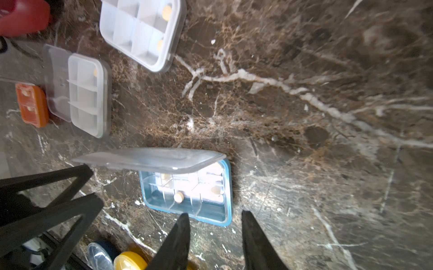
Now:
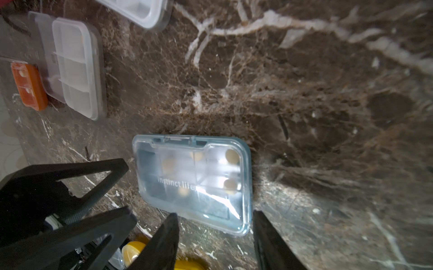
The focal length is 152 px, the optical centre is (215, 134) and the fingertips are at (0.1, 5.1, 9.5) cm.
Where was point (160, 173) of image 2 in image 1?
[159, 183]
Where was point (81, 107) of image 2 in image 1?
[87, 126]
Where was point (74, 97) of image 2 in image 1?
[81, 118]
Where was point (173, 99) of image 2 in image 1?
[171, 123]
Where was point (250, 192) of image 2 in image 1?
[231, 197]
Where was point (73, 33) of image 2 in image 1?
[88, 67]
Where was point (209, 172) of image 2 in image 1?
[199, 181]
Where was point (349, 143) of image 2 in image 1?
[296, 158]
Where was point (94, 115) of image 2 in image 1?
[99, 133]
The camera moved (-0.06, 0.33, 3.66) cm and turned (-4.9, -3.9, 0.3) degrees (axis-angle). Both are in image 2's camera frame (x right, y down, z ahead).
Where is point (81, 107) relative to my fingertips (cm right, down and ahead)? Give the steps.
Match in image 1: (87, 126)
Lens distortion: small
Corrected for the turn = (87, 126) rotated by (4.9, 3.9, -0.3) degrees = (103, 114)
Shift in x = 103 - 81 = 22 px
Pixels from centre = 103 - 215 = -112 px
Depth = (focal length * move right - pixels from centre * move ahead) / shift = (152 * (-0.06) - (-112) * 3.66) / 22 = (-9.12 - (-409.92)) / 22 = 400.8 / 22 = 18.2 cm
Right of the camera: about -16.2 cm
Down from the camera: about -3.0 cm
From the fingertips = (right, down, depth) - fingertips = (-16.2, -3.0, 18.2) - (0.1, 5.1, 9.5) = (-16.3, -8.1, 8.7) cm
Is that point where the fingertips would close? no
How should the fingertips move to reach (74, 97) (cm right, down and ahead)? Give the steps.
Match in image 1: (81, 118)
Lens distortion: small
Corrected for the turn = (81, 118) rotated by (4.9, 3.9, -0.3) degrees = (97, 107)
Shift in x = 97 - 74 = 23 px
Pixels from centre = 97 - 215 = -118 px
Depth = (focal length * move right - pixels from centre * move ahead) / shift = (152 * (-0.06) - (-118) * 3.66) / 23 = (-9.12 - (-431.88)) / 23 = 422.76 / 23 = 18.4 cm
Right of the camera: about -17.2 cm
Down from the camera: about -4.1 cm
From the fingertips = (right, down, depth) - fingertips = (-17.2, -4.1, 18.4) - (0.1, 5.1, 9.5) = (-17.3, -9.2, 8.9) cm
Is that point where the fingertips would close? no
